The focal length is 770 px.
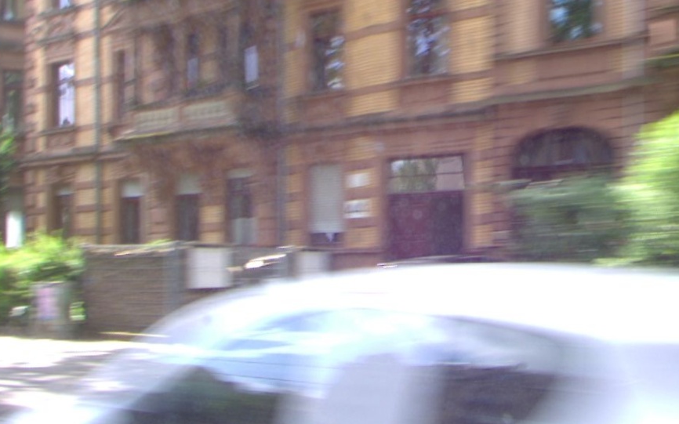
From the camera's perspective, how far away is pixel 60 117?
2617 centimetres

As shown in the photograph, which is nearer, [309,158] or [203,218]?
[309,158]

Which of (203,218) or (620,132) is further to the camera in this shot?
(203,218)

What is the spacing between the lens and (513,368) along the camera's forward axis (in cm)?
285

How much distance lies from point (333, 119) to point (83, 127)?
368 inches

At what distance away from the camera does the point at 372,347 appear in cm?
225

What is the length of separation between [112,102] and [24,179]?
473 cm

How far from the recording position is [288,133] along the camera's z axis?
19859 millimetres

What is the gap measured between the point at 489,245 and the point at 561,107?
318cm

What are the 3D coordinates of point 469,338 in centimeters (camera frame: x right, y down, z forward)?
(39, 36, 225)

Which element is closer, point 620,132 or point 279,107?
point 620,132

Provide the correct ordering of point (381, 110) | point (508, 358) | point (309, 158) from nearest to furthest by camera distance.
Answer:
point (508, 358) < point (381, 110) < point (309, 158)

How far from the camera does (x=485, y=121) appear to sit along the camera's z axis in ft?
54.2

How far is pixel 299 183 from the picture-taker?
19.8 meters

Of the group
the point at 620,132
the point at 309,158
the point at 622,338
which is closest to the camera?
the point at 622,338

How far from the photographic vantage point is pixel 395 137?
18.0m

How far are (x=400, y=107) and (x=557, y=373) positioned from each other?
1529cm

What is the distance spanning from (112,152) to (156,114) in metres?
3.26

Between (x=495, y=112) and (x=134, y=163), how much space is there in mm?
10252

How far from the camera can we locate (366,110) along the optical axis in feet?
60.8

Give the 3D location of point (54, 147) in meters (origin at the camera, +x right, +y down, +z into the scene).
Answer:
(-8.76, -1.88, 25.73)

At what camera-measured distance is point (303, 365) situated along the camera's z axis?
3.41 meters

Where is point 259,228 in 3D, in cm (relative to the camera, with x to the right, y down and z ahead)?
(-198, 43, 2021)
